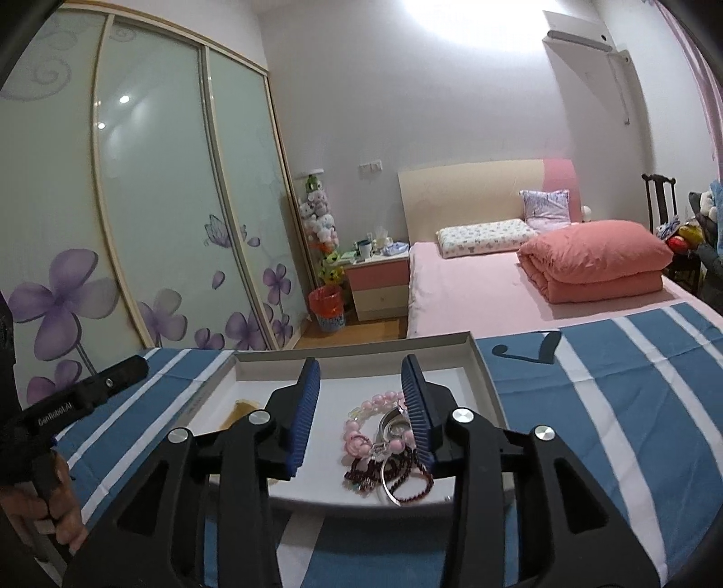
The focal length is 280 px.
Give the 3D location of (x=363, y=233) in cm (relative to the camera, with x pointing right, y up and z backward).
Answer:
(1.6, 47.5, -218.7)

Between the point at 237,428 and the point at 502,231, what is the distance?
184.0 cm

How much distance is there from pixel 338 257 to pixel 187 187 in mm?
1238

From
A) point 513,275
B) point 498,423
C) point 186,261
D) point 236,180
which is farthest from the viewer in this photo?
point 236,180

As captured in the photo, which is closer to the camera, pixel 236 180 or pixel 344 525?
pixel 344 525

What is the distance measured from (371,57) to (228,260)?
1.88 m

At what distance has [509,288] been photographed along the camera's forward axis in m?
1.12

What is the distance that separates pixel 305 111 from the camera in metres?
1.89

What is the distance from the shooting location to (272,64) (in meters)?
1.75

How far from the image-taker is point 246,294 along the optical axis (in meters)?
1.55

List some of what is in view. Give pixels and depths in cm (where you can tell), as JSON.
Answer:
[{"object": "nightstand", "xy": [377, 283], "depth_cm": 195.1}, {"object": "silver ring", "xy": [387, 424]}, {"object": "folded coral quilt", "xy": [596, 258], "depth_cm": 76.7}, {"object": "pink bead bracelet", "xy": [365, 425]}, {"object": "pink bed", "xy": [474, 281], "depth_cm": 126.2}]

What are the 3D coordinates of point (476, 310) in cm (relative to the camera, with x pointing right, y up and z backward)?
(44.3, -6.8, -102.3)

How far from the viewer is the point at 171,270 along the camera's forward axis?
1013 mm

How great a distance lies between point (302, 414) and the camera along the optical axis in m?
0.08

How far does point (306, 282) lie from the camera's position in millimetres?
2302

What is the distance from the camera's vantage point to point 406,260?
1835 mm

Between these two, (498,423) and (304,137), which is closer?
(498,423)

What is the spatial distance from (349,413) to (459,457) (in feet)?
0.73
